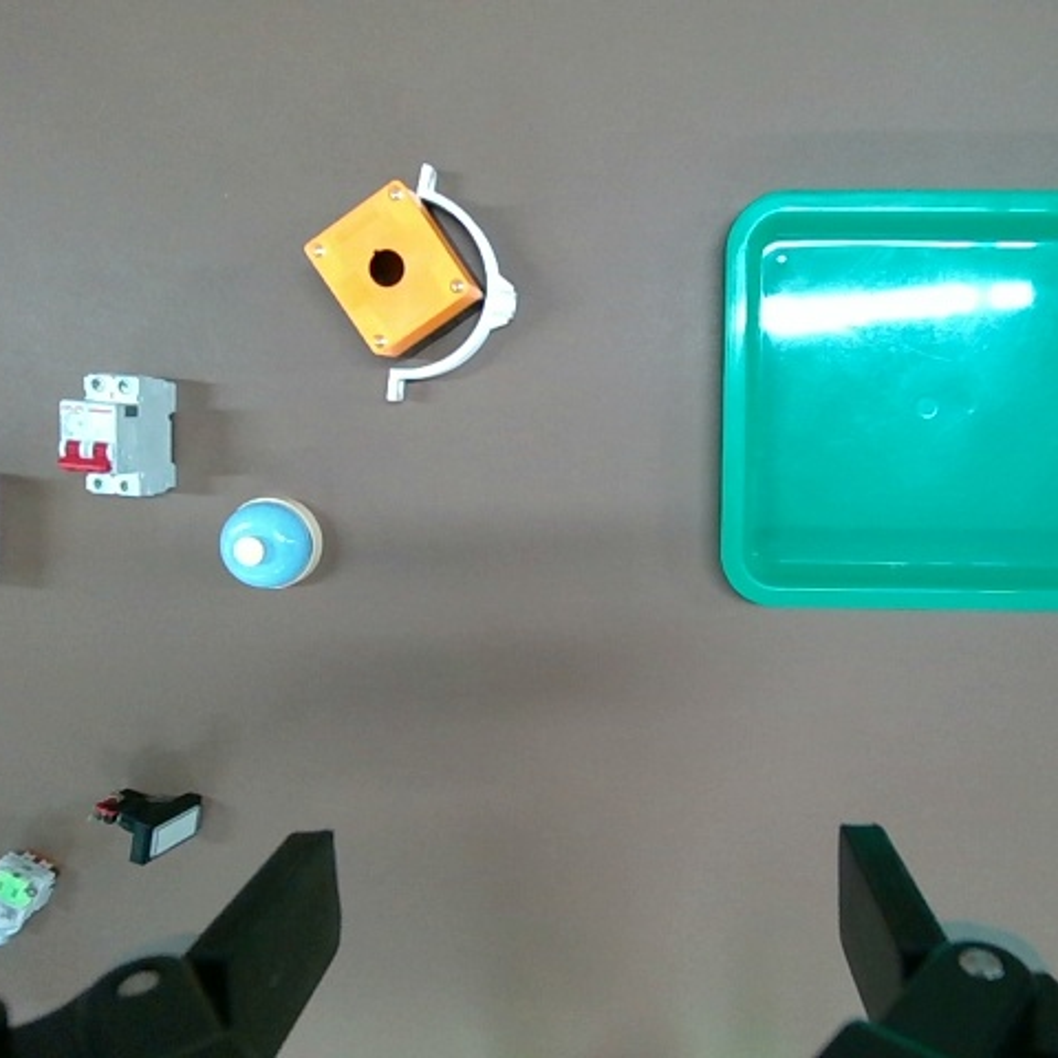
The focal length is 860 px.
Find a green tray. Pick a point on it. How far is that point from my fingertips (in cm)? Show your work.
Where the fingertips would meet: at (588, 843), depth: about 16.4 cm
Green tray: at (988, 386), depth: about 56.1 cm
Ahead = object depth - fingertip depth = 56.1 - 16.4 = 39.7 cm
Right of the fingertips: about 23.8 cm
Down from the fingertips: about -15.6 cm
Straight-line distance = sqrt(ahead^2 + right^2 + down^2) = sqrt(39.7^2 + 23.8^2 + (-15.6)^2) = 48.8 cm
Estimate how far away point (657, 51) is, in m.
0.536
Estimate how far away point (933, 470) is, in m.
0.571
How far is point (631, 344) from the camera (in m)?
0.566
